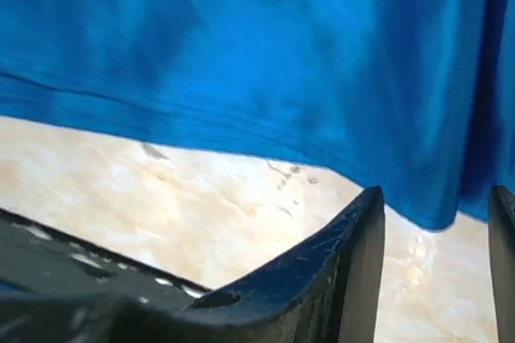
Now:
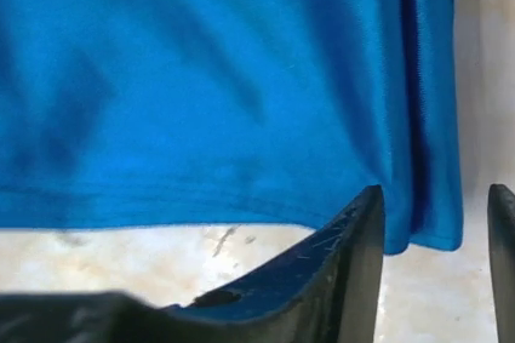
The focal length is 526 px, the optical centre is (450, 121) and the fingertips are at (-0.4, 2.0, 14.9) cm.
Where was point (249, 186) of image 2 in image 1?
[310, 132]
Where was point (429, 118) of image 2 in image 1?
[502, 94]
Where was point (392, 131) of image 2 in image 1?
[448, 111]
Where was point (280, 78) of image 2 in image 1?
[357, 31]
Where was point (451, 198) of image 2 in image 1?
[511, 176]
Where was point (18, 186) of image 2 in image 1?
[109, 93]
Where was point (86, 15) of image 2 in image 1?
out of view
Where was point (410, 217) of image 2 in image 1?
[458, 193]
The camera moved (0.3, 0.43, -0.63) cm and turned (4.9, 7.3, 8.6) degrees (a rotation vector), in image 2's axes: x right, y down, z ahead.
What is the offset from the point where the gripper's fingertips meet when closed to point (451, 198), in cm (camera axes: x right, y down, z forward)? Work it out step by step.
In image 1: (511, 176)
Lens distortion: small
Without the rotation = (511, 176) rotated by (-4.9, -7.3, -8.6) degrees = (455, 216)
Parallax in y = 216 - 198 = 18 px
Pixels from centre = 216 - 121 = 95 px
Depth = (focal length × move down - pixels from centre × move ahead) / parallax = (526 × 0.43 - 95 × (-0.63)) / 18 = (226.18 - (-59.85)) / 18 = 286.03 / 18 = 15.9 cm
Right of the camera = (x - centre x) × depth / focal length = (451 - 450) × 15.9 / 526 = 0.0 cm
Down from the camera = (y - centre y) × depth / focal length = (198 - 121) × 15.9 / 526 = 2.3 cm
From the fingertips = (right, down, depth) - fingertips = (0.0, 2.3, 15.9) - (-0.4, 2.0, 14.9) = (0.4, 0.3, 1.0) cm
If I closed now, would that point be between the fingertips? yes
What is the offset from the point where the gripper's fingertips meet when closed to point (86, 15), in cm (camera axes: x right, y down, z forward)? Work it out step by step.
In image 1: out of view, so can't triangulate
Depth ≈ 16.1 cm
Right of the camera ≈ -11.3 cm
Down from the camera ≈ -3.3 cm
From the fingertips = (right, down, depth) - fingertips = (-11.3, -3.3, 16.1) - (-0.4, 2.0, 14.9) = (-10.9, -5.3, 1.2) cm
If I closed now, would that point be between the fingertips? no
